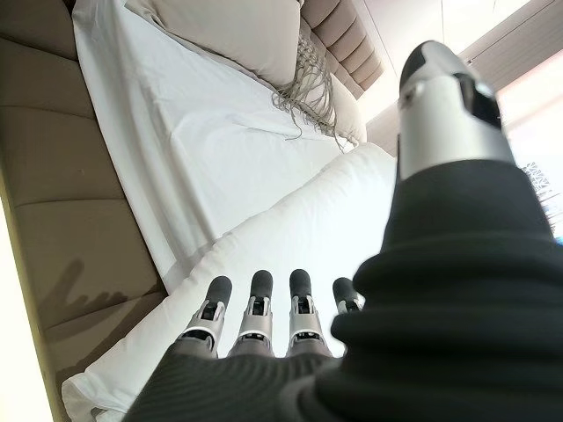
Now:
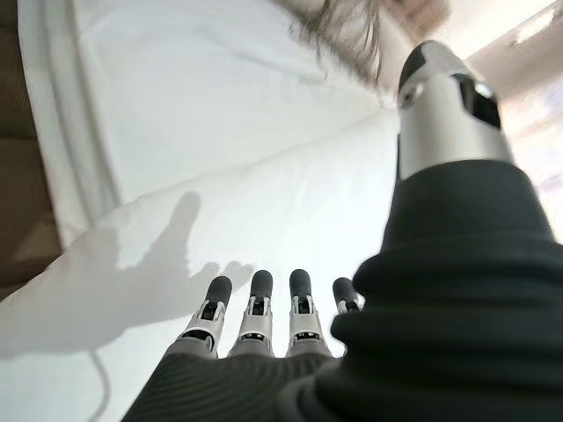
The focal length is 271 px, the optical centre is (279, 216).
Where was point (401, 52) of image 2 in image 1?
[350, 104]
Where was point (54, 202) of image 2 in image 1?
[148, 242]
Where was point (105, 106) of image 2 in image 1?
[191, 178]
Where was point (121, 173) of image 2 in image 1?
[210, 218]
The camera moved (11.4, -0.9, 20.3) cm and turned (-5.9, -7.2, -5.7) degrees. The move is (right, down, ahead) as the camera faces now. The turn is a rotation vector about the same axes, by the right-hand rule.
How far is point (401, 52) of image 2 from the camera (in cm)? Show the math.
Same point in image 1: (350, 104)
Lens distortion: small
With the camera's turn undone = (350, 104) rotated by (5.9, 7.2, 5.7) degrees = (406, 74)
Parallax in y = 74 - 52 = 22 px
Pixels from centre = 74 - 216 = -142 px
Depth = (focal length · move down - pixels from centre · move ahead) / parallax = (271 · (-0.9) - (-142) · 20.3) / 22 = (-243.9 - (-2882.6)) / 22 = 2638.7 / 22 = 119.9 cm
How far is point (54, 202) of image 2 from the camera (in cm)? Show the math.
Same point in image 1: (148, 242)
Lens distortion: small
With the camera's turn undone = (148, 242) rotated by (5.9, 7.2, 5.7) degrees = (188, 203)
Parallax in x = 188 - 54 = 134 px
Pixels from centre = 188 - 279 = -91 px
Depth = (focal length · move right - pixels from centre · move ahead) / parallax = (271 · 11.4 - (-91) · 20.3) / 134 = (3089.4 - (-1847.3)) / 134 = 4936.7 / 134 = 36.8 cm
